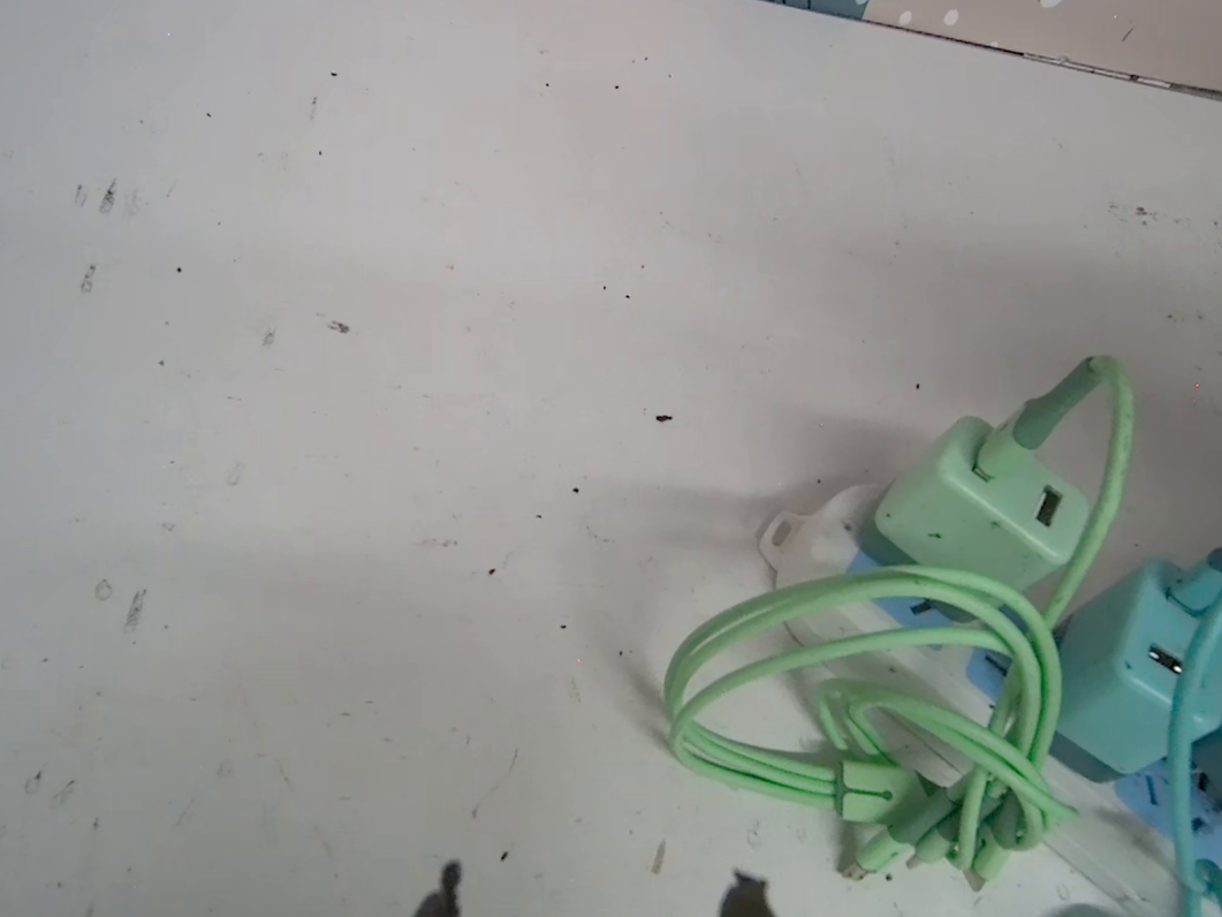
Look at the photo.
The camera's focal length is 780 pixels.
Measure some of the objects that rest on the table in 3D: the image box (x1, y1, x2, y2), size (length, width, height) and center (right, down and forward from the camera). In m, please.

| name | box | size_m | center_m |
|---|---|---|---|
| green cable | [663, 357, 1134, 880] | [0.146, 0.084, 0.085] | [0.099, 0.051, 0.214] |

